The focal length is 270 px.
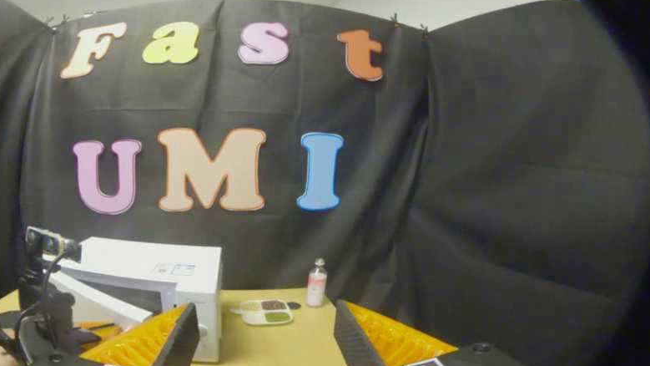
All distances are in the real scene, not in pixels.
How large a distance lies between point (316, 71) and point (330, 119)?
0.22 metres

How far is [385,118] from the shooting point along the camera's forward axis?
100.0cm

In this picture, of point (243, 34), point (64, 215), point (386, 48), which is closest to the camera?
point (64, 215)

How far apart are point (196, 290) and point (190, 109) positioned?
0.68 meters

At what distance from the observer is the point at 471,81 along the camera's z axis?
2.715 feet

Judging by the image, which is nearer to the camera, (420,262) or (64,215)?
(64,215)

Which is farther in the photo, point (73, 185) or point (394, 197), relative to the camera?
point (394, 197)

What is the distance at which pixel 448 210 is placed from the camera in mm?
902

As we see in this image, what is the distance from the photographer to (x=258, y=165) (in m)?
0.89

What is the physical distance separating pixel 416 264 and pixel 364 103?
0.74 m

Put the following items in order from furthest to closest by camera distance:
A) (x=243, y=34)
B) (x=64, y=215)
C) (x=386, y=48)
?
(x=386, y=48) > (x=243, y=34) > (x=64, y=215)

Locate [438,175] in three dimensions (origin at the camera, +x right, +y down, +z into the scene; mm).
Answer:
(441, -34, 963)

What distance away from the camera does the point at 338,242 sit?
3.253 ft

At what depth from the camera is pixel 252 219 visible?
89.1 centimetres

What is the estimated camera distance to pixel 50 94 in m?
0.56

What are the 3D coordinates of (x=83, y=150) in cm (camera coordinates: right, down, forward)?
(-82.2, -14.5, 64.1)

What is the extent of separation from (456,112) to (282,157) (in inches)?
27.11

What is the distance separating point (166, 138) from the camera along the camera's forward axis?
2.546 feet

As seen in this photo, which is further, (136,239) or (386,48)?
(386,48)

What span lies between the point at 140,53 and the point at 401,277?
1.47 meters

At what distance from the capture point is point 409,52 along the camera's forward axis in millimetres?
1007

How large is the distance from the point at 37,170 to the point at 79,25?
0.78 metres

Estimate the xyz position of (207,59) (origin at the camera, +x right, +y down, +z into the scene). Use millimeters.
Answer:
(-398, -521, 811)
